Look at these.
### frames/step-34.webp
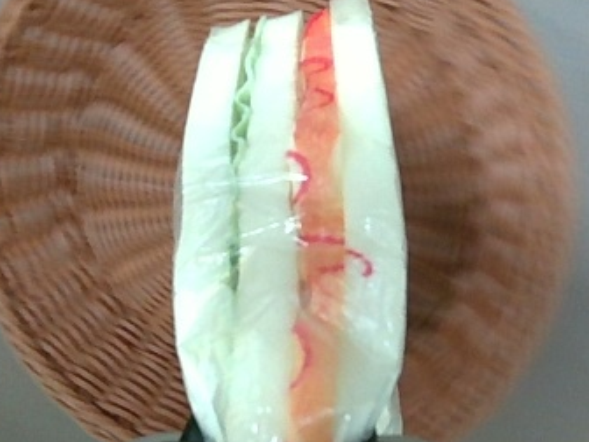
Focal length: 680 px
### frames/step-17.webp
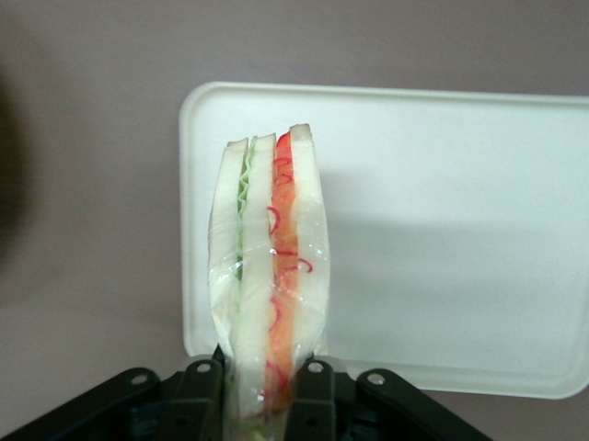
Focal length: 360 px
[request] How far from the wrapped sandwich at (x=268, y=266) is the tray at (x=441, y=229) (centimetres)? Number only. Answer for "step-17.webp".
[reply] 22.6
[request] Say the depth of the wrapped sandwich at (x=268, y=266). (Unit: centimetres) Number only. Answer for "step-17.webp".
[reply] 13.5
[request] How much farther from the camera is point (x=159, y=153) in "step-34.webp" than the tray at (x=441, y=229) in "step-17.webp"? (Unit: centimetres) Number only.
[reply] 4.8
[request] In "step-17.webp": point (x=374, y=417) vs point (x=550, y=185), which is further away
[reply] point (x=550, y=185)
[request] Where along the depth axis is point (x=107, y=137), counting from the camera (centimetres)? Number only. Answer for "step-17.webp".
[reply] 31.6
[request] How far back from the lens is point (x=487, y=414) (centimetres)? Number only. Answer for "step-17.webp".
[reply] 34.9
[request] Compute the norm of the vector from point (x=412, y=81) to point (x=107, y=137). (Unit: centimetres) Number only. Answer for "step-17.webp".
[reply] 26.9
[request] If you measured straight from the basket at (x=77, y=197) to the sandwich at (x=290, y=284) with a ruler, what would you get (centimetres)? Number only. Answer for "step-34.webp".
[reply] 27.3
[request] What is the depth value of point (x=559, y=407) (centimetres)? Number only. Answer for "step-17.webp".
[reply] 34.1
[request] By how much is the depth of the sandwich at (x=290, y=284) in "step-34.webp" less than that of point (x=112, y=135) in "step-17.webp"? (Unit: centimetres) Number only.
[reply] 18.1
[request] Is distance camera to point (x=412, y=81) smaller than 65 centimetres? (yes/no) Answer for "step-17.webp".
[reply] Yes
